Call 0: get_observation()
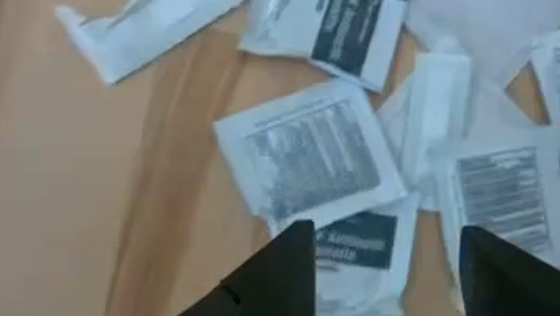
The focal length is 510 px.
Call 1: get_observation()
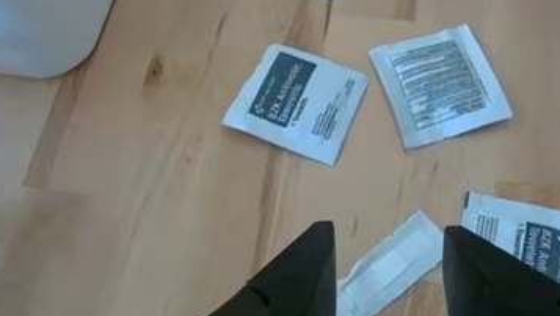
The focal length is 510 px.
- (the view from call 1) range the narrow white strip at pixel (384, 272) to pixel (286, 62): 4 inches.
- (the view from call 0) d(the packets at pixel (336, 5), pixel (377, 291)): 4 inches.
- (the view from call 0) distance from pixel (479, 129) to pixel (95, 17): 6 inches.
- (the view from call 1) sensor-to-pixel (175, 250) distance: 9 inches.
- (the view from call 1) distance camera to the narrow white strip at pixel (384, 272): 8 inches.
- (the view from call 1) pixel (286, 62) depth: 10 inches.
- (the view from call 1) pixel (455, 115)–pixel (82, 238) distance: 7 inches.
